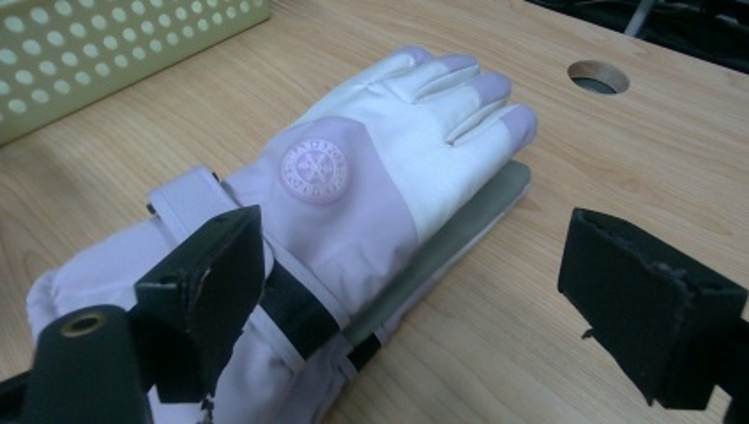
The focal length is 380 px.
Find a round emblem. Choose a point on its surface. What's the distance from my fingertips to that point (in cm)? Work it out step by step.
Where the fingertips would meet: at (403, 241), depth ≈ 11.2 cm
Round emblem: at (313, 163), depth ≈ 15.6 cm
Forward = object depth − fingertip depth = 15.6 − 11.2 = 4.4 cm
Right of the fingertips ≈ -3.3 cm
Down from the fingertips ≈ -2.8 cm
Straight-line distance = √(forward² + right² + down²) = √(4.4² + (-3.3)² + (-2.8)²) = 6.2 cm
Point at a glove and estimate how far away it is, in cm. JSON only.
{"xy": [363, 177], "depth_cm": 16.2}
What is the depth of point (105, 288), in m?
0.143
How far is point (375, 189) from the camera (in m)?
0.161
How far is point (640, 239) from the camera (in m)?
0.076
